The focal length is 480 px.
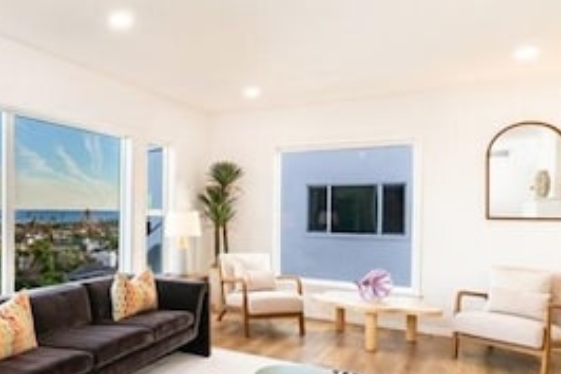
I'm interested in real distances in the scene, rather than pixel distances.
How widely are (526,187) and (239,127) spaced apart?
3.14 m

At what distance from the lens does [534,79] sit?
5.73 meters

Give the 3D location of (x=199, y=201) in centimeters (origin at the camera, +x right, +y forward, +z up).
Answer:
(-117, 653, -21)

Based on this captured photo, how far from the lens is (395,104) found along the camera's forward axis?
6148mm

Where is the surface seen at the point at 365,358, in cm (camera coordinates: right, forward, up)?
(67, 477, -158)

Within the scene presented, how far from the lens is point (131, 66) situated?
440 centimetres

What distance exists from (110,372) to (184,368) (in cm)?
103

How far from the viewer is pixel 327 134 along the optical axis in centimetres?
635

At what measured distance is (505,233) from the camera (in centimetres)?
579

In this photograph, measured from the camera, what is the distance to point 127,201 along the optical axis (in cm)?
508

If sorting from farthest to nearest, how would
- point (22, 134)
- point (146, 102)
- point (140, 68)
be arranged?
point (146, 102), point (140, 68), point (22, 134)

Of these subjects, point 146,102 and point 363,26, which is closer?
point 363,26

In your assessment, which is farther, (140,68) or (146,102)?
(146,102)

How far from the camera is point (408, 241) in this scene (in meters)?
6.31

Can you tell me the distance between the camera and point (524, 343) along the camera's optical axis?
4.68 metres

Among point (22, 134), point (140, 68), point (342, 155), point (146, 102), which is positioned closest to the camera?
point (22, 134)

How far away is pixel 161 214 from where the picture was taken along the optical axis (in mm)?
5856

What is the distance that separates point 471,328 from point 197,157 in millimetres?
3565

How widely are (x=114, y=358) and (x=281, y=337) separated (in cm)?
249

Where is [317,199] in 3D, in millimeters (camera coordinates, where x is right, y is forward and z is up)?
(340, 6714, -188)

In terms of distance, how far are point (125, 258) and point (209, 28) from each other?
265 centimetres

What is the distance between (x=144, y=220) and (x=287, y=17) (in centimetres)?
272

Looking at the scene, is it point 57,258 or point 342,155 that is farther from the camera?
point 342,155
